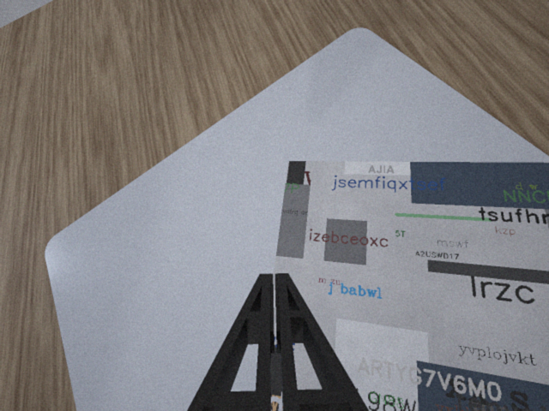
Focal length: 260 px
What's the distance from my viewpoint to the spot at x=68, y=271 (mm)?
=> about 229 mm
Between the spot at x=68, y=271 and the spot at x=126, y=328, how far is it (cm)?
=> about 8.3 cm
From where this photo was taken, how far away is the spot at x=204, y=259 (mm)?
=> about 203 mm
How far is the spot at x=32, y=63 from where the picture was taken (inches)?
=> about 14.3 in
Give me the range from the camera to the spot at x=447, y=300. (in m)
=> about 0.157 m
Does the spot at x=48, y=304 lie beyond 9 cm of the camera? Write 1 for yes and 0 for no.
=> 1
